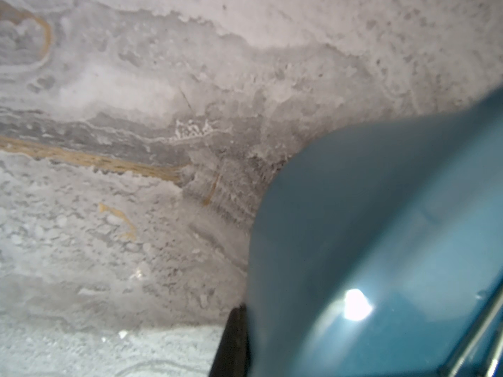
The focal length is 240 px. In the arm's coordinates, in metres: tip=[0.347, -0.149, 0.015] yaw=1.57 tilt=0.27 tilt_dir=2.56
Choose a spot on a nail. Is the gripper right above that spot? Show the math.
Nail: at (449, 369)
Going straight down, the gripper lands at: (250, 307)
Offset right in the picture ~ 0.099 m
Offset up in the picture ~ -0.043 m
Picture right, in the arm's axes = (cos(yaw), sin(yaw)) = (cos(1.57), sin(1.57)) = (0.001, 1.000)
Picture up, in the arm's axes = (-sin(yaw), cos(yaw)) = (-1.000, 0.001)
Move = offset right * picture right + offset up * picture up = 0.099 * (0.001, 1.000) + (-0.043) * (-1.000, 0.001) = (0.043, 0.099) m
Goal = tip + move = (0.347, -0.149) + (0.043, 0.099) = (0.390, -0.050) m
Distance to move = sqrt(0.043**2 + 0.099**2) = 0.108 m
Lined up (within 0.02 m)? 0.108 >= 0.02, so no
